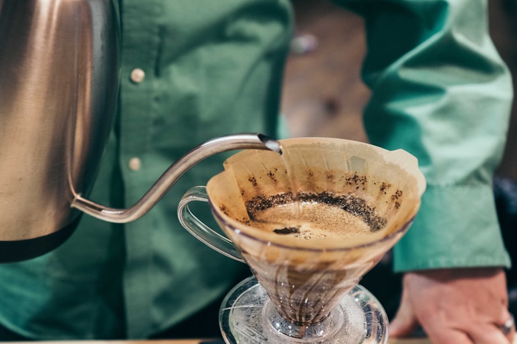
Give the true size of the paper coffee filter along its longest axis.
12.3 cm
